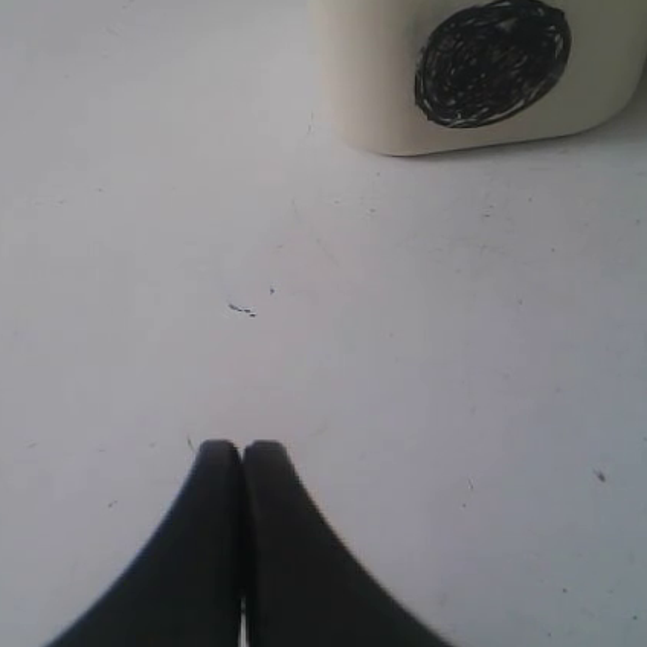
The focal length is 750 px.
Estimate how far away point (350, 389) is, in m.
0.28
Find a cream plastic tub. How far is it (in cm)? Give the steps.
Position in the image: (438, 66)
Edge pixels: (321, 59), (644, 59)
Apparent span = 644 - 321 = 323 px
Real span ≈ 14.5 cm
Depth = focal length · real span / apparent span = 750 · 14.5 / 323 = 33.7 cm
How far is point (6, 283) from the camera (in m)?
0.36
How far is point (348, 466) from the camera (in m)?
0.26
